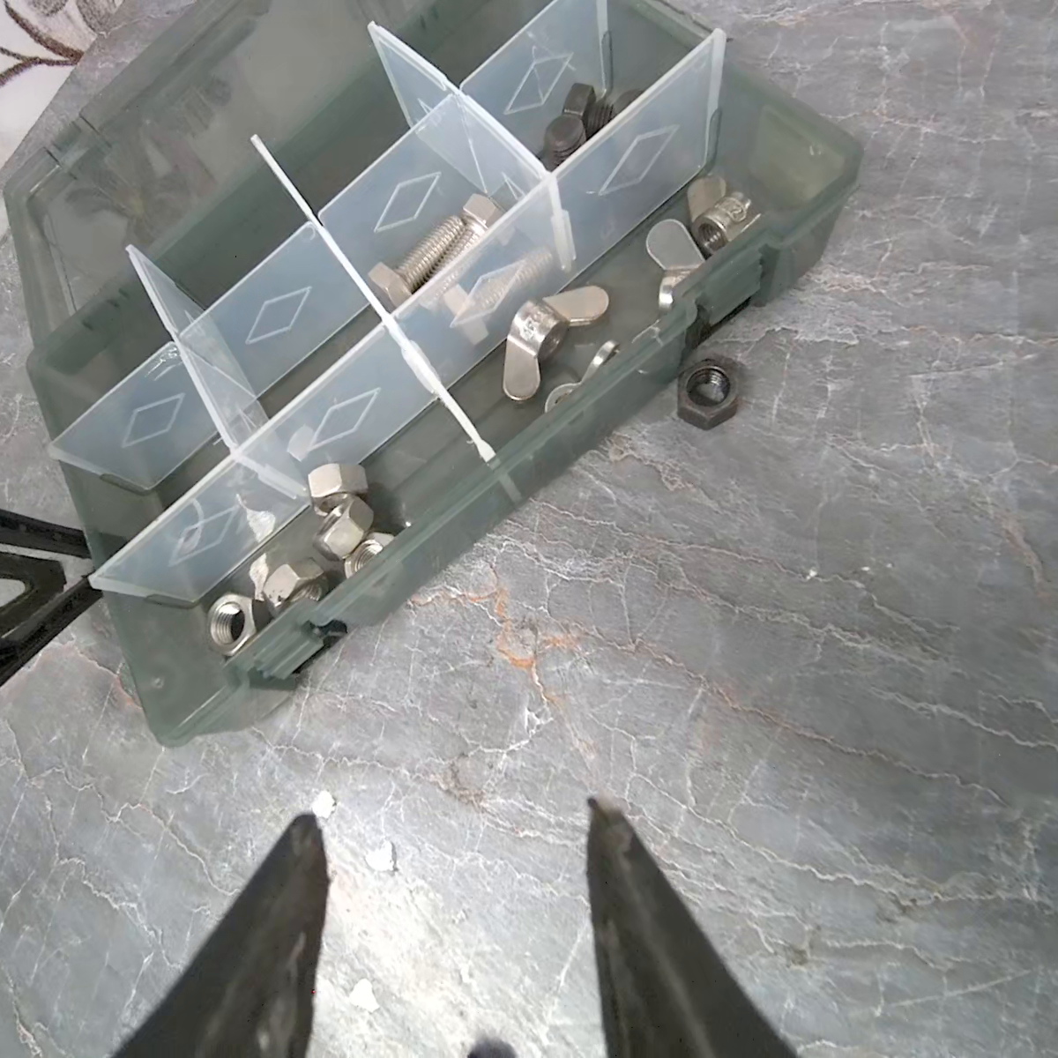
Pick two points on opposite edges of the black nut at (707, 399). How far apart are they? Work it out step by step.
True size ≈ 2.5 cm
Edge pixels: (707, 358), (707, 428)
Size in pixels = 428 - 358 = 70 px
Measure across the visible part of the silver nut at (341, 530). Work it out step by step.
True size ≈ 2.5 cm
Edge pixels: (324, 553), (363, 501)
Size in pixels = √((363 - 324)² + (553 - 501)²) = 65 px
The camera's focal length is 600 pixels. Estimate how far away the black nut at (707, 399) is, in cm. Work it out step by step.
Distance = focal length × true size / size in pixels = 600 × 2.5 / 70 = 21.4 cm
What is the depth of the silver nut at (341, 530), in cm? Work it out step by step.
Distance = focal length × true size / size in pixels = 600 × 2.5 / 65 = 23.1 cm
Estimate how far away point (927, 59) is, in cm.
24.1
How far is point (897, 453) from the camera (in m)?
0.204
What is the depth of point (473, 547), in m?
0.243
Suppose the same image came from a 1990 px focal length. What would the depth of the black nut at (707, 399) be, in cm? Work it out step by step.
Distance = focal length × true size / size in pixels = 1990 × 2.5 / 70 = 71.1 cm
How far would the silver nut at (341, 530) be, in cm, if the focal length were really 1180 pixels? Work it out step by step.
Distance = focal length × true size / size in pixels = 1180 × 2.5 / 65 = 45.4 cm
